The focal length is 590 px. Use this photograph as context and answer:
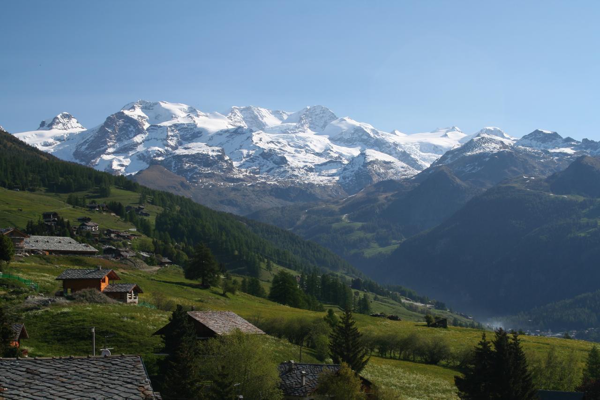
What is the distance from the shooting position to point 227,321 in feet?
215

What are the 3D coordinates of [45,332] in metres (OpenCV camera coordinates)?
(-28.53, 14.83, 65.94)

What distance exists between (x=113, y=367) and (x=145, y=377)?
1.32 metres

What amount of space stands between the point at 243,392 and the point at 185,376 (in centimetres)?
627

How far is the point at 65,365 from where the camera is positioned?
20219 mm

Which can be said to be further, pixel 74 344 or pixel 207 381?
pixel 74 344

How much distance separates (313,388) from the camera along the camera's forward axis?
52.0m

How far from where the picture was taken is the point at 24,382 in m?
18.7

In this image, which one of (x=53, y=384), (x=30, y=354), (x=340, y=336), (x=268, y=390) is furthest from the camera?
(x=340, y=336)

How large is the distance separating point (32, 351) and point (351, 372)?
32055 millimetres

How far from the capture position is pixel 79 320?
69.8m

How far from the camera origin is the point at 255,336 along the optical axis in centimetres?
5506

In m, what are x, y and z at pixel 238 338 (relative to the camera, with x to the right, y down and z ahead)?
(-5.43, 12.23, 51.81)

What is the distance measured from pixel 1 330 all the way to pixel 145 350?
19871 mm

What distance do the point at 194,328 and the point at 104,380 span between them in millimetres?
37253

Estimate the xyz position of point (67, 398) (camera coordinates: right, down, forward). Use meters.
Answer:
(-7.22, 6.15, 18.23)

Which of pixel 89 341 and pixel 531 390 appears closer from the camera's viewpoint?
pixel 531 390

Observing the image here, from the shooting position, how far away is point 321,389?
160 ft

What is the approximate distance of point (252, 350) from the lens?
49.4m

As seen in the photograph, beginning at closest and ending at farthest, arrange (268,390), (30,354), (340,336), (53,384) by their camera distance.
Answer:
(53,384)
(268,390)
(30,354)
(340,336)

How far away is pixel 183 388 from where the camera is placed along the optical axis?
4272 cm

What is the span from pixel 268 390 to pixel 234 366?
11.5ft
